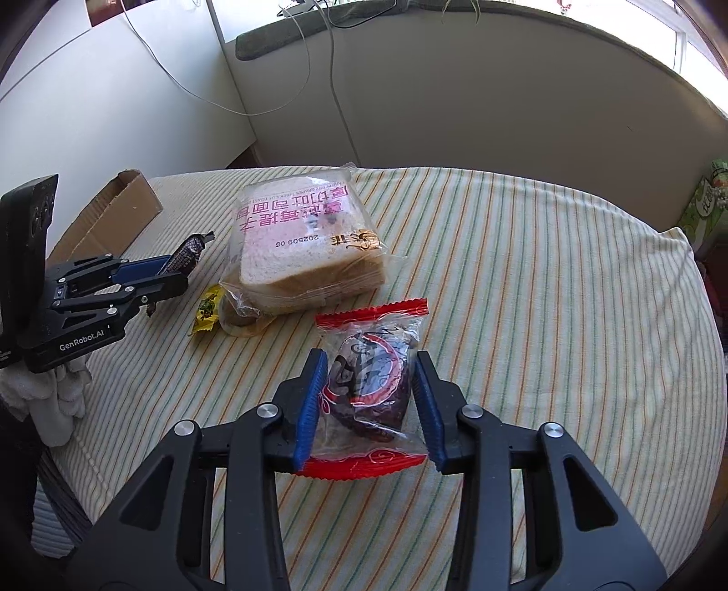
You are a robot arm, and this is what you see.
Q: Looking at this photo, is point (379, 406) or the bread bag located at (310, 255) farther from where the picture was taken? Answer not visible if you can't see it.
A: the bread bag located at (310, 255)
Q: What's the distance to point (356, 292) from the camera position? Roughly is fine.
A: 16 cm
